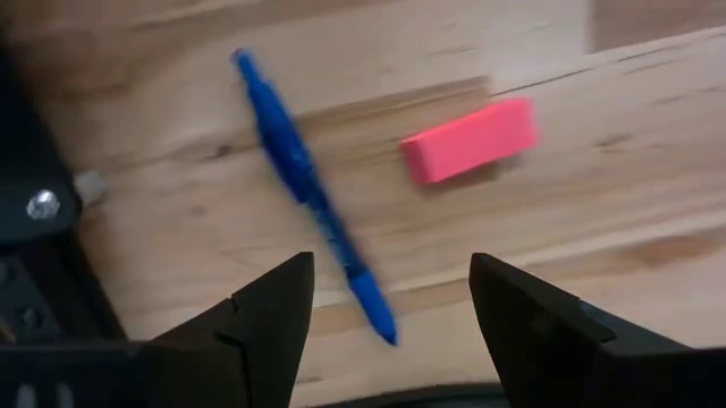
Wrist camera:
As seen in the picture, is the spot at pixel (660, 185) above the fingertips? Yes.
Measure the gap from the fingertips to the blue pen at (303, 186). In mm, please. approx 69 mm
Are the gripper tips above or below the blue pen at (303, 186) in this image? In the image, the gripper tips are below the blue pen at (303, 186).
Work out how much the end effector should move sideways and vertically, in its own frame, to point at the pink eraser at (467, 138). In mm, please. Go 33 mm right and 30 mm up.
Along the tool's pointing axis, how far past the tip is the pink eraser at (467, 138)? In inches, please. About 2.3 in, forward only.
